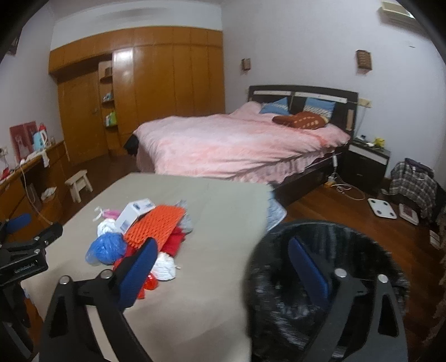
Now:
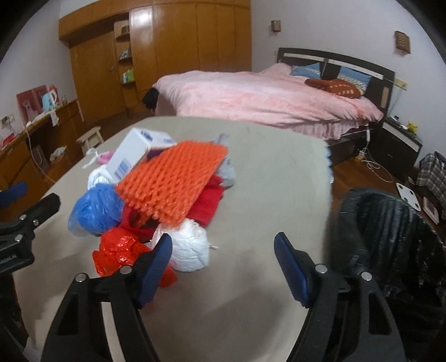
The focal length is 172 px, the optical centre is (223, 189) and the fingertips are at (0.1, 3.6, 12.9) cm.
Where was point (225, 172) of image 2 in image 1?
[185, 224]
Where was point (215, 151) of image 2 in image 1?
[176, 212]
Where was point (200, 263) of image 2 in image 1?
[170, 275]
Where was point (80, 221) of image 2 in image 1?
[97, 255]
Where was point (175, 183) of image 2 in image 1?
[154, 234]
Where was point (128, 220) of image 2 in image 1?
[131, 253]
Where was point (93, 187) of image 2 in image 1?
[103, 234]
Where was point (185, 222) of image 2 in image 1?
[160, 254]
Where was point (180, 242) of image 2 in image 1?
[158, 263]
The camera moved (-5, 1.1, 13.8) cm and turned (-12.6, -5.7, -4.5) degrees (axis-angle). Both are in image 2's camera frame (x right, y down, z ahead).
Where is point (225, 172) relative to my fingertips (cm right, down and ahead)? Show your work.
Same point in image 1: (185, 224)
Lens distortion: too large to triangulate
Depth by eye ≈ 21.9 cm
Right of the camera = (x - centre x) × depth / focal length = (225 - 223) × 21.9 / 172 = 0.3 cm
Down from the camera = (y - centre y) × depth / focal length = (172 - 189) × 21.9 / 172 = -2.2 cm
From the fingertips = (right, down, depth) - fingertips = (0.3, -2.2, 21.9) - (0.1, 3.6, 12.9) = (0.2, -5.8, 9.0) cm
Between the fingers? no
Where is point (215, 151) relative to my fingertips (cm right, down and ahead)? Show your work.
Same point in image 1: (176, 212)
Lens distortion: too large to triangulate
Depth by eye ≈ 19.5 cm
Right of the camera = (x - centre x) × depth / focal length = (215 - 223) × 19.5 / 172 = -0.9 cm
Down from the camera = (y - centre y) × depth / focal length = (151 - 189) × 19.5 / 172 = -4.3 cm
From the fingertips = (right, down, depth) - fingertips = (-0.9, -4.3, 19.5) - (0.1, 3.6, 12.9) = (-1.0, -7.9, 6.6) cm
Between the fingers? no
